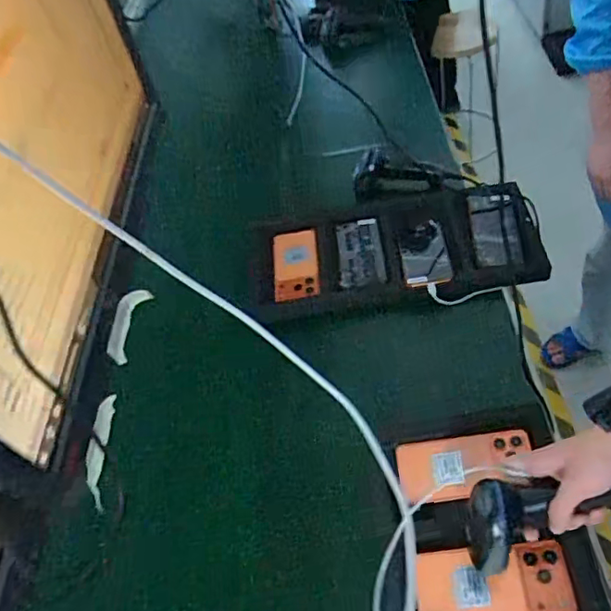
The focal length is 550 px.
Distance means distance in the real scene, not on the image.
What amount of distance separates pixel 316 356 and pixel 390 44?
98.1 cm

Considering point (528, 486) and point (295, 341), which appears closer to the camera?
point (528, 486)

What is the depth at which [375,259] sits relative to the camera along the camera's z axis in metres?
0.899

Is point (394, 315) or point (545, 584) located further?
point (394, 315)

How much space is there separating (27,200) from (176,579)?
0.366 meters

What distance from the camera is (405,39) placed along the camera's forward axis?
147.2 cm

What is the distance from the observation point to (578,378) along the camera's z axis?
4.643 ft

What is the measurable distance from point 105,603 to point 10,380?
306mm

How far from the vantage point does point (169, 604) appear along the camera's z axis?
1.650 ft

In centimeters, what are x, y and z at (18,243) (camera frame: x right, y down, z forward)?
(-14.2, -3.1, 30.1)

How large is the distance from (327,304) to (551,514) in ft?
1.562

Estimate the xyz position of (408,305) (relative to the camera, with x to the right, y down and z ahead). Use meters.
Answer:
(0.172, 0.001, 0.893)

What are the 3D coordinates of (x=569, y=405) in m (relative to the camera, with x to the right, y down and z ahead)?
(0.718, 0.270, 1.406)

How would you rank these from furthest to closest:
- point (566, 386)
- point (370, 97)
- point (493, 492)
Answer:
point (370, 97)
point (566, 386)
point (493, 492)

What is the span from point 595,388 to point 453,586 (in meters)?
1.065

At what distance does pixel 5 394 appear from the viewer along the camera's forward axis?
0.873 feet

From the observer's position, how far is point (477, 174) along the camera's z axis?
6.250ft

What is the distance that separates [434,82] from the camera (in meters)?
1.673

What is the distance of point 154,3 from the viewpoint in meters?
0.859

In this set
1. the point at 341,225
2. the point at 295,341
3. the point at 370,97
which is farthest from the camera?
the point at 370,97

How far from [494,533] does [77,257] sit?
0.427 metres

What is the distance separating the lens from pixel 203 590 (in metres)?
0.514

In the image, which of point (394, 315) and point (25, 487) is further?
point (394, 315)
